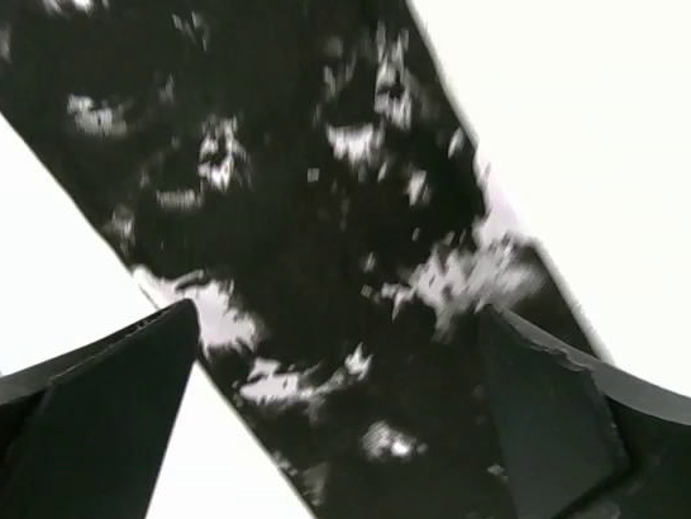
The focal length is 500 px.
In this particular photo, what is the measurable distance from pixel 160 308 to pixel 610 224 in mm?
247

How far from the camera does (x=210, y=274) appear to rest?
277mm

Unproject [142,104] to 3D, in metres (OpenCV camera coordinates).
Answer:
(-0.111, -0.085, 0.273)

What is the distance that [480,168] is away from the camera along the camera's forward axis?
0.253 metres

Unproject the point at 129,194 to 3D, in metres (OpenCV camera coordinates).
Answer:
(-0.120, -0.036, 0.279)

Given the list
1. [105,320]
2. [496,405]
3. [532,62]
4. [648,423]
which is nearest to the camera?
[648,423]

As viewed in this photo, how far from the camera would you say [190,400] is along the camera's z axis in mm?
286

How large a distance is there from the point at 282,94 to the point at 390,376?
0.161 metres

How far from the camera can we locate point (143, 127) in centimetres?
27.4

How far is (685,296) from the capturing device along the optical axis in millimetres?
244

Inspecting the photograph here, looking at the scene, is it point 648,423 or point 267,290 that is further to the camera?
point 267,290

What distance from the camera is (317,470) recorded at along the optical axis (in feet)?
0.925

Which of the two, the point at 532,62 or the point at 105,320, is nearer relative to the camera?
the point at 532,62

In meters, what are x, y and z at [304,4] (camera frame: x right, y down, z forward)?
(-0.021, -0.131, 0.253)

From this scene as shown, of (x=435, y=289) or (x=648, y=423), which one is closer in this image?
(x=648, y=423)

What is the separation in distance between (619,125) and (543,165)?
0.135 feet

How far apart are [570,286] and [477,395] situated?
75 millimetres

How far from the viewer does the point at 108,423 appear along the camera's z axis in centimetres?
9.7

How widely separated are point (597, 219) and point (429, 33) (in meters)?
0.128

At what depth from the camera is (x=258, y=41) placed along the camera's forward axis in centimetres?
25.9

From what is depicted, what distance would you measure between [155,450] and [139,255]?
0.183 metres

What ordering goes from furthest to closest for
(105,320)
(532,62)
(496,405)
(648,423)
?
1. (105,320)
2. (532,62)
3. (496,405)
4. (648,423)

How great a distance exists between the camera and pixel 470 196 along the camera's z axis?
253 mm
